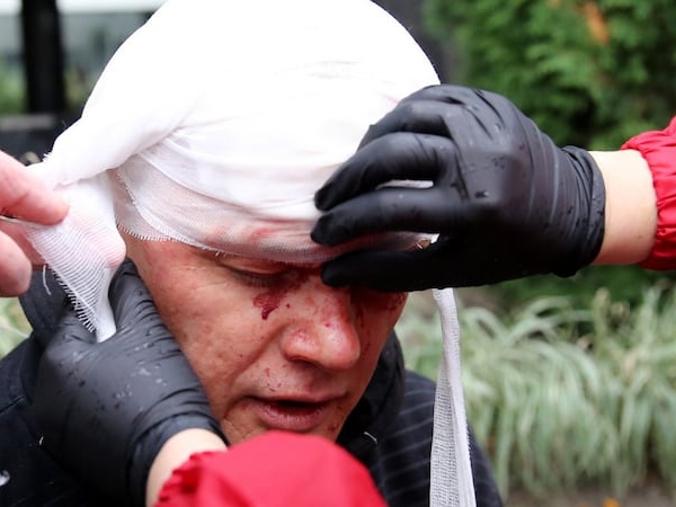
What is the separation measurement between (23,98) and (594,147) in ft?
32.4

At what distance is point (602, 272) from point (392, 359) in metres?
3.79

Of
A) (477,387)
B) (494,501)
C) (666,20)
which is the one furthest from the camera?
(666,20)

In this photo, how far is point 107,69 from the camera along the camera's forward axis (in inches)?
72.9

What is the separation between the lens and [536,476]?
4.62 meters

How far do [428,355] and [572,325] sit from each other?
126 cm

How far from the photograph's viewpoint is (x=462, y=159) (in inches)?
66.0

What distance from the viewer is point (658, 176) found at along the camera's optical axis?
2.10 m

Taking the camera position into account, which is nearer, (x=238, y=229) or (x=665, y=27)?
(x=238, y=229)

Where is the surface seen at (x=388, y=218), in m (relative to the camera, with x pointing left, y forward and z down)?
(-0.08, 1.66, -0.05)

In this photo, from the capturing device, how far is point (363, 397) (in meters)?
2.14

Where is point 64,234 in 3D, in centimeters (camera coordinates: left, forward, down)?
(43, 172, -3)

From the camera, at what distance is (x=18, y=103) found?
13915 millimetres

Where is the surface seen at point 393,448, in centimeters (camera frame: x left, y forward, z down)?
(-12, 241, 43)

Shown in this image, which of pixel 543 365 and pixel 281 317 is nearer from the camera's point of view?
pixel 281 317

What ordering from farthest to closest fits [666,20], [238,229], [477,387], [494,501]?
1. [666,20]
2. [477,387]
3. [494,501]
4. [238,229]

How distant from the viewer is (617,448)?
180 inches

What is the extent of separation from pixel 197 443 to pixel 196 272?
408 mm

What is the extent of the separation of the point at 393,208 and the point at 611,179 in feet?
1.90

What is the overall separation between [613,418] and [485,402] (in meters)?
0.56

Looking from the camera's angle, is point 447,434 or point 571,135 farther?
point 571,135

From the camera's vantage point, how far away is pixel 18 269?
1.59 m

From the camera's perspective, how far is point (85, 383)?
5.33ft
